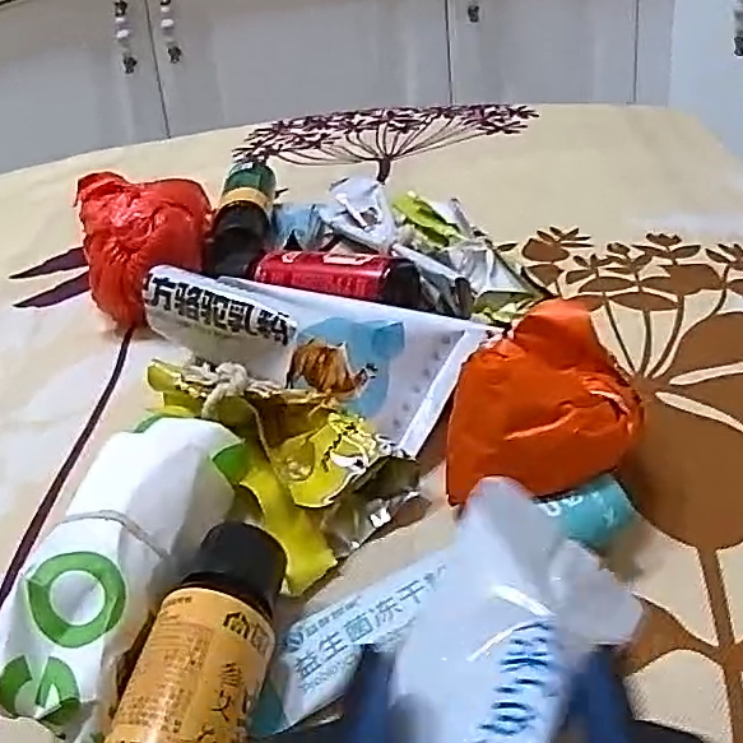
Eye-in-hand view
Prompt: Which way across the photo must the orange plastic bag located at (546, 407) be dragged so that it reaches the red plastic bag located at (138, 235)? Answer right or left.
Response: Left

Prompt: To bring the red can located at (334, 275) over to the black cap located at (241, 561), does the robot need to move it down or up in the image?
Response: Down

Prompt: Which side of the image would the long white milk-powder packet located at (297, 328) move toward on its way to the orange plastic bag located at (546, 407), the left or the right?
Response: Right

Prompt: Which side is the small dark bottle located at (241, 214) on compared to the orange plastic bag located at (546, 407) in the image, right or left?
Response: Left

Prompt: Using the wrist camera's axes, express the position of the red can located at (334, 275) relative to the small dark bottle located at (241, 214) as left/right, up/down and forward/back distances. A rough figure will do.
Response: Right: 5 cm, down: 4 cm, back: 5 cm

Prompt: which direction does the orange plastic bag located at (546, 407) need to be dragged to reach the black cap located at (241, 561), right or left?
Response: Left

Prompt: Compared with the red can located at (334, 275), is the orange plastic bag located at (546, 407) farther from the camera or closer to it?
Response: Closer

